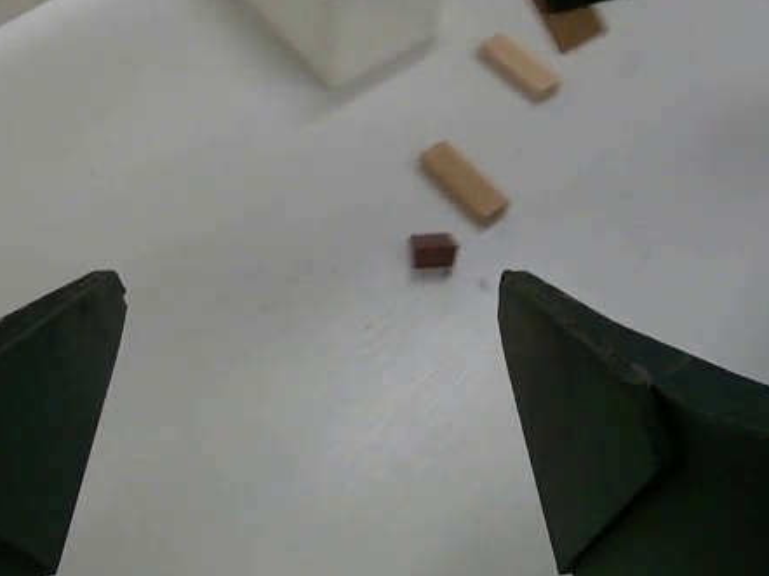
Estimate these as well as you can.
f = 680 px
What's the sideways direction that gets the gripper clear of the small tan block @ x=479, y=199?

left

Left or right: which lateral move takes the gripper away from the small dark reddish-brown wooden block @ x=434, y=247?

left

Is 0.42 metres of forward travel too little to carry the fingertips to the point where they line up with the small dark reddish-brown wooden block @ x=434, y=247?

no

